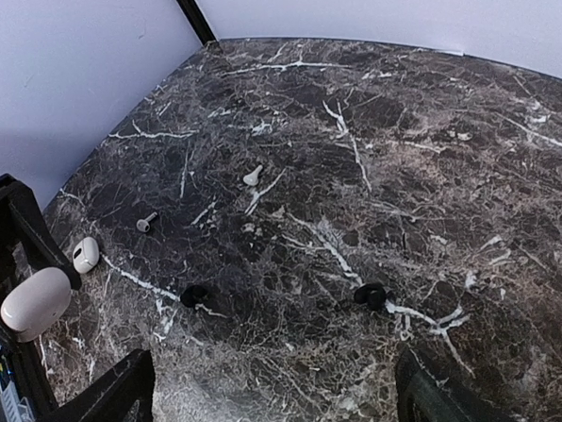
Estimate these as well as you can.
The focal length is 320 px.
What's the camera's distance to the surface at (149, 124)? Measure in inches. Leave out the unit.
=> 22.7
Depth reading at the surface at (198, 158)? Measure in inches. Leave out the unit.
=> 17.7
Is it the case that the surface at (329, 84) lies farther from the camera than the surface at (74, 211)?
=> Nope
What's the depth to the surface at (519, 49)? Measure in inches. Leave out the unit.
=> 13.3
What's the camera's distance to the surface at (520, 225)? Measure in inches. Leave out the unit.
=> 9.3
